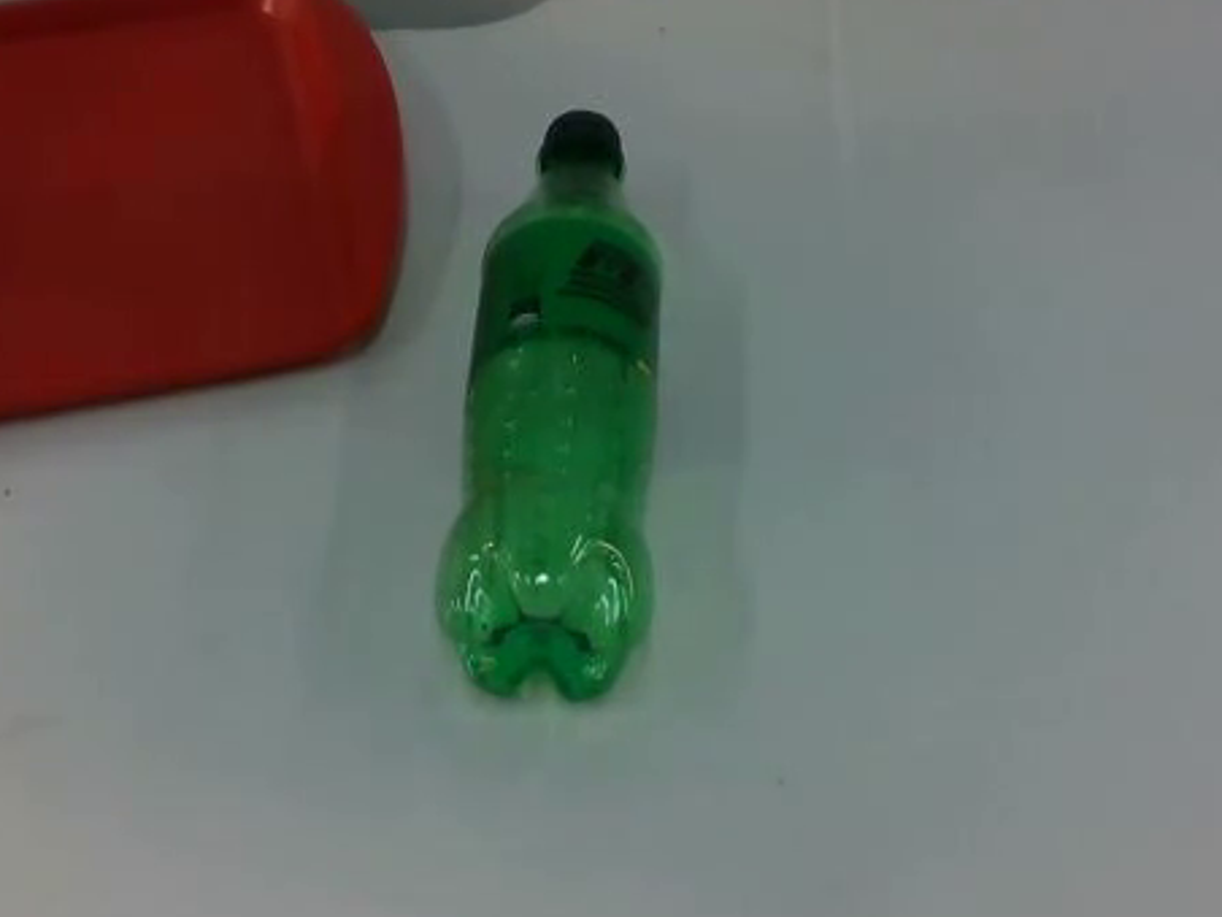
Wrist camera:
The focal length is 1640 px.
Width-wise, the bottle at (547, 566) comes in at 6 centimeters.
